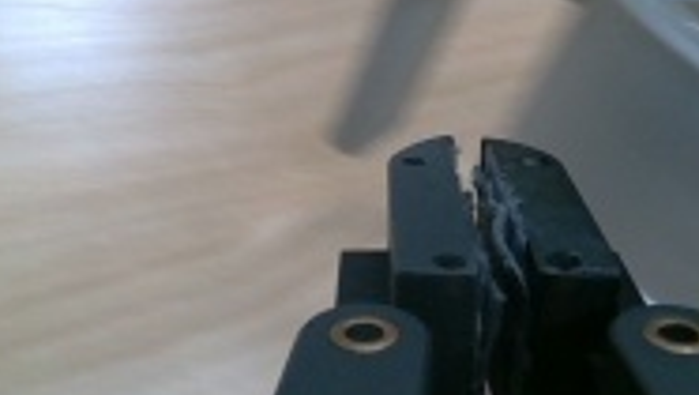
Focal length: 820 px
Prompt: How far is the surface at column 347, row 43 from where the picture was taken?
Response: ~25.2 centimetres

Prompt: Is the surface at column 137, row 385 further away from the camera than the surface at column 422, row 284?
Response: Yep

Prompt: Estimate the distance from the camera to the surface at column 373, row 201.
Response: ~21.1 centimetres

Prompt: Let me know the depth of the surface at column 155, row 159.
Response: ~20.2 centimetres

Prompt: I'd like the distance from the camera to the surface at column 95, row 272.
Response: ~17.7 centimetres

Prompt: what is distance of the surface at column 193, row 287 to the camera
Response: ~18.1 centimetres

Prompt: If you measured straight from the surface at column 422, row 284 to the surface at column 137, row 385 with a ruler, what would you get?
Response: ~10.1 centimetres

